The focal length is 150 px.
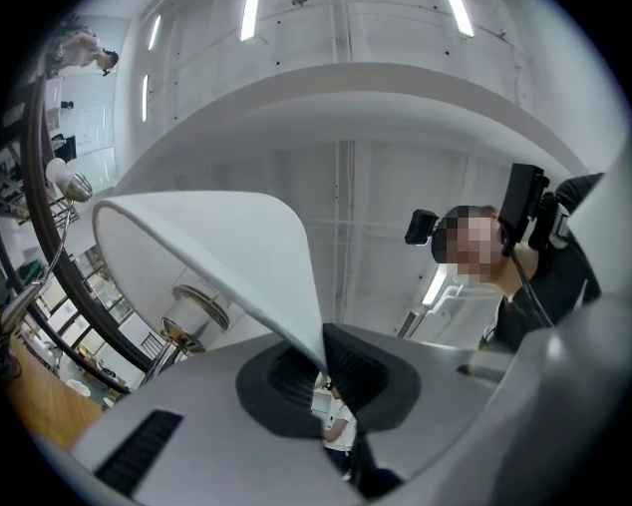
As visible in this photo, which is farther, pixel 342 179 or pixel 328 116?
pixel 342 179

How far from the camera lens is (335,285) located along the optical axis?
2980 mm

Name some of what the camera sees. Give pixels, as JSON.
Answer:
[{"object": "thin white shade", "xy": [215, 247]}]

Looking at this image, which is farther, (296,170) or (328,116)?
(296,170)

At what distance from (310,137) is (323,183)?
677 mm

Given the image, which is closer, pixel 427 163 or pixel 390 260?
pixel 427 163

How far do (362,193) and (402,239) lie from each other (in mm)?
973

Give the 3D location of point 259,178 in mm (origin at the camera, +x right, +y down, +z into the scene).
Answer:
(-979, -1299, 2371)

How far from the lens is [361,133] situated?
1568 mm

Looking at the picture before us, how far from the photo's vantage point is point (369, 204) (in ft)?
6.847

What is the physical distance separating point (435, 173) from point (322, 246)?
82.13 inches

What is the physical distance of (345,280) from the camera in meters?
2.828

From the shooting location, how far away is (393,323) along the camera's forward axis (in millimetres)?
3167

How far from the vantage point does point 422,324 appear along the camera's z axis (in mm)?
2225

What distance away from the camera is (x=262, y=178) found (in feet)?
7.748

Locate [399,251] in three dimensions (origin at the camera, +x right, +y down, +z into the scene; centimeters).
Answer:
(137.7, -3.1, 231.0)

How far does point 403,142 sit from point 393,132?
191mm

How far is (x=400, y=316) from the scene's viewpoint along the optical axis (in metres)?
3.000
